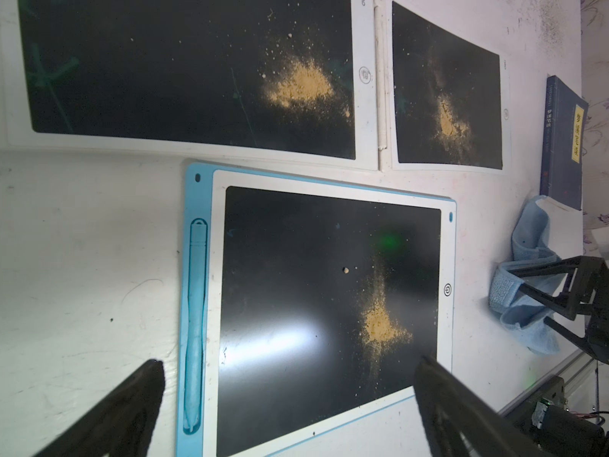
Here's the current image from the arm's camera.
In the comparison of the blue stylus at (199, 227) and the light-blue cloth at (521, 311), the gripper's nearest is the blue stylus.
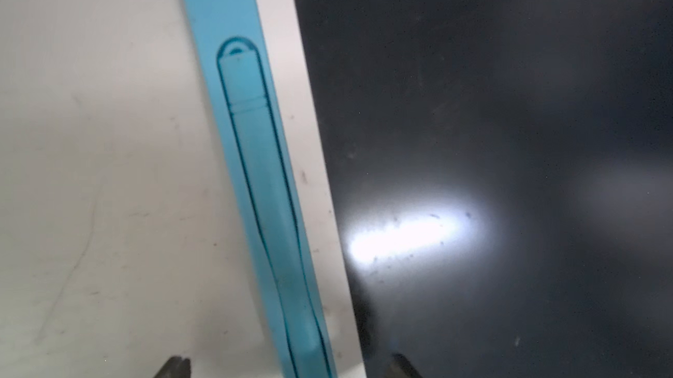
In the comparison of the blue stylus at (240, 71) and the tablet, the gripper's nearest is the blue stylus.
